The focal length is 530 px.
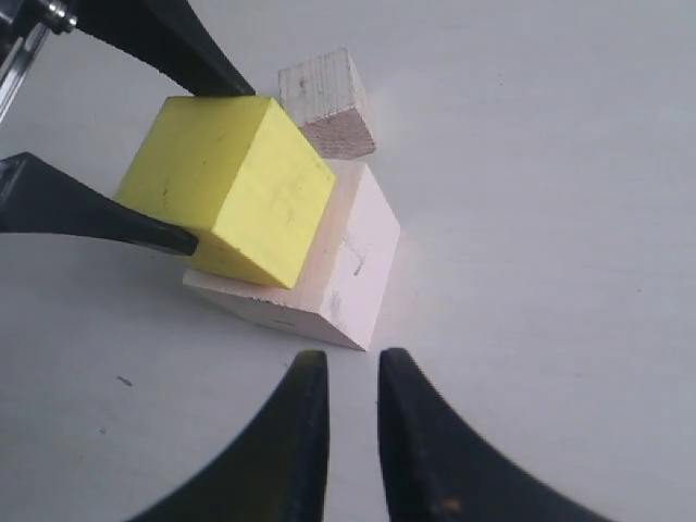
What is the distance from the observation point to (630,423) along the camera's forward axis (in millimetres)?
256

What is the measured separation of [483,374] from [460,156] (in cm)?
13.8

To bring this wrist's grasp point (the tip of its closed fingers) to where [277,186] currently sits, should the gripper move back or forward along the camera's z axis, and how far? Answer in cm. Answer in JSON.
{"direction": "forward", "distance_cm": 10.1}

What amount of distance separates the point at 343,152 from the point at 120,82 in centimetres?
25.9

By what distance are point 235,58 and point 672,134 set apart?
12.97 inches

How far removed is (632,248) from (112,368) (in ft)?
1.098

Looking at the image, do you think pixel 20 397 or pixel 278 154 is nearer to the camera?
pixel 278 154

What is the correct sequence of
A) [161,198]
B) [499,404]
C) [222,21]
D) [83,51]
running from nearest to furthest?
[161,198] < [499,404] < [222,21] < [83,51]

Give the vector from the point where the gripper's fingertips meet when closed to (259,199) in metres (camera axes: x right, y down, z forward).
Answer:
(-0.036, -0.050, 0.092)

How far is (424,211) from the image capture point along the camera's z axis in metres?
0.337

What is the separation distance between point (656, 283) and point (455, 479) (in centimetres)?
25.2

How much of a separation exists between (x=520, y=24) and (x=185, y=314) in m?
0.303

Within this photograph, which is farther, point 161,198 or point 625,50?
point 625,50

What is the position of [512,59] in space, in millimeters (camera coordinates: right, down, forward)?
(111, -121, 360)

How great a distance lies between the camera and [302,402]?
91 mm

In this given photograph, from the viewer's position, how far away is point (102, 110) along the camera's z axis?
488 mm

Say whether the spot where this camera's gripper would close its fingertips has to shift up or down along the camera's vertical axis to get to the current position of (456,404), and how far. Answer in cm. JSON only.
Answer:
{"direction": "down", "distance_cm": 5.3}

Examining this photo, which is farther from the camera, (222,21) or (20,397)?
(222,21)

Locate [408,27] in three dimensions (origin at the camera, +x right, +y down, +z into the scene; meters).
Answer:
(0.046, -0.159, 0.403)

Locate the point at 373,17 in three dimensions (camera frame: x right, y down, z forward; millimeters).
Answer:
(21, -173, 419)

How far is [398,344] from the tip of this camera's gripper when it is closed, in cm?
19.3

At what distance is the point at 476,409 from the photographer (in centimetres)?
28.1

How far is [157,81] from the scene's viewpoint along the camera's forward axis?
47.9 cm

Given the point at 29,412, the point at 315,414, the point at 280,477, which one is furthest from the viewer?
the point at 29,412

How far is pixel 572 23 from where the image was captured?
355 millimetres

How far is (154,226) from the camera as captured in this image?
0.194m

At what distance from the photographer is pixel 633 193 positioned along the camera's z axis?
0.978 ft
